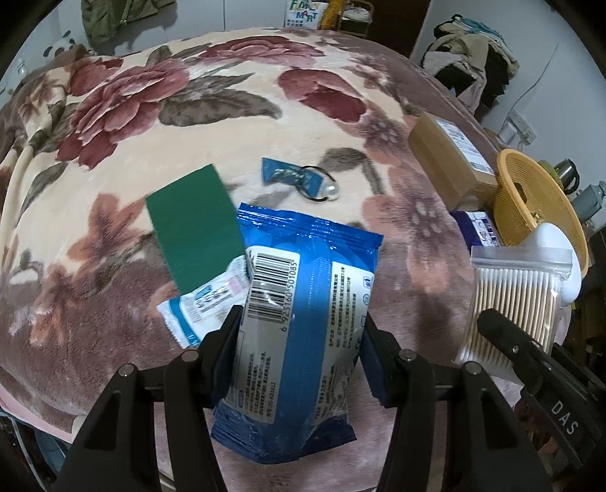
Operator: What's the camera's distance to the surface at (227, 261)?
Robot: About 9.1 in.
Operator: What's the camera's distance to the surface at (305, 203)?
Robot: About 11.3 in.
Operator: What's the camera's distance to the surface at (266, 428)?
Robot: About 3.0 in.
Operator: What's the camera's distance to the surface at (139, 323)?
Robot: About 8.1 in.
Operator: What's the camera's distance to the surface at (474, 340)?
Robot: About 5.0 in.
